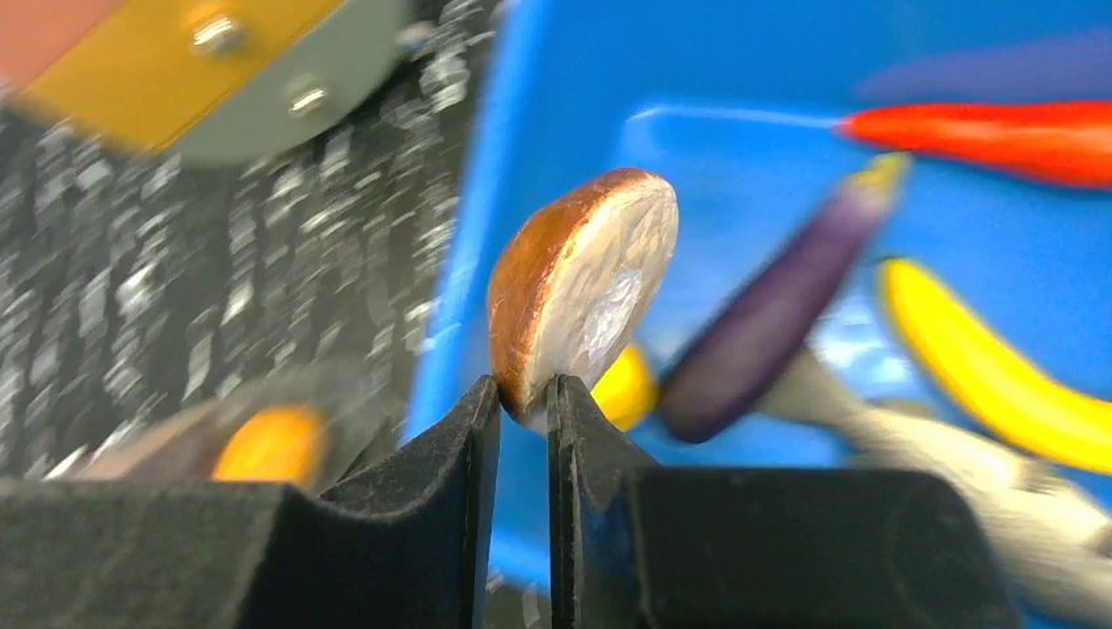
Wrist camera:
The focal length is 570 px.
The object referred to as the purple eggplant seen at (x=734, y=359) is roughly 20.5 centimeters long.
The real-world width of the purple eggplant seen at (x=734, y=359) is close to 3.8 centimeters.
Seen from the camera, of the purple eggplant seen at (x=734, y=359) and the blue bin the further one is the blue bin.
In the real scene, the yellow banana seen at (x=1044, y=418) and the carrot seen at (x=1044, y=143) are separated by 13.5 centimeters, point to point.
